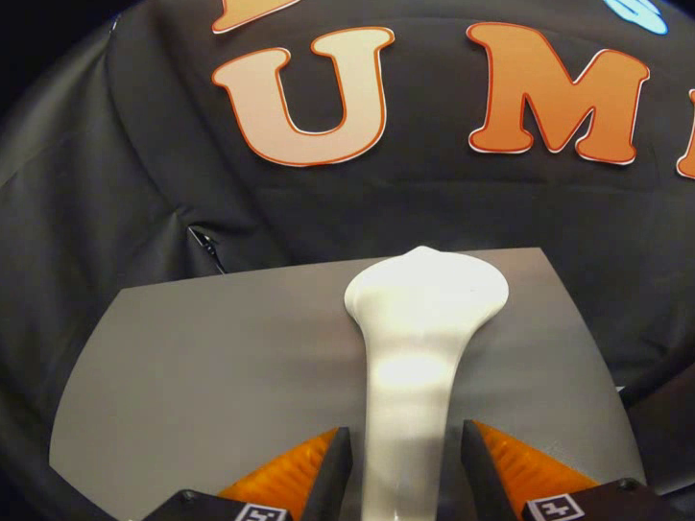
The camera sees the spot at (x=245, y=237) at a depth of 0.795 metres.
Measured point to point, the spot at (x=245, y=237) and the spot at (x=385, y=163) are 0.431 metres apart.
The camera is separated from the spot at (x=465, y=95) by 0.437 metres.
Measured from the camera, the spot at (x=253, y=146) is 0.615 metres away.
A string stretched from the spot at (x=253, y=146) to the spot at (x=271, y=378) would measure 0.600 metres.
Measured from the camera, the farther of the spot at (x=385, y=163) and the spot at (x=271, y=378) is the spot at (x=385, y=163).
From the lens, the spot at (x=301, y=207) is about 0.696 metres away.
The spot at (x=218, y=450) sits 0.134 metres from the camera.
